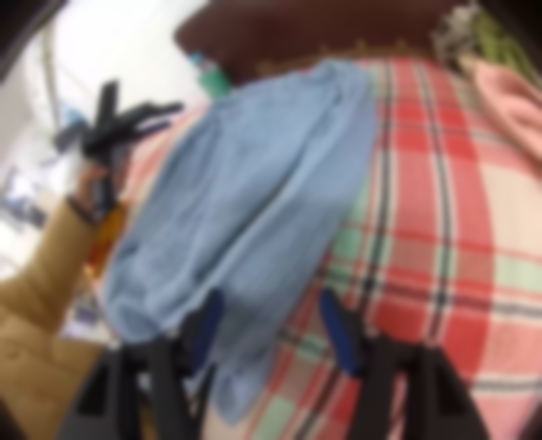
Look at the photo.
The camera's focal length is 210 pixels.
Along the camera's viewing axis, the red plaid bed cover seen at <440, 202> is eleven centimetres out.
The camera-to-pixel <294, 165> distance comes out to seventeen centimetres.
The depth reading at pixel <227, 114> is twenty-seven centimetres.
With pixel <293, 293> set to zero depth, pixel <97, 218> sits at ten centimetres.
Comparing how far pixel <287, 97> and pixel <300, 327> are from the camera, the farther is pixel <287, 97>.
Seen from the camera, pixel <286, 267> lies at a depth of thirteen centimetres.
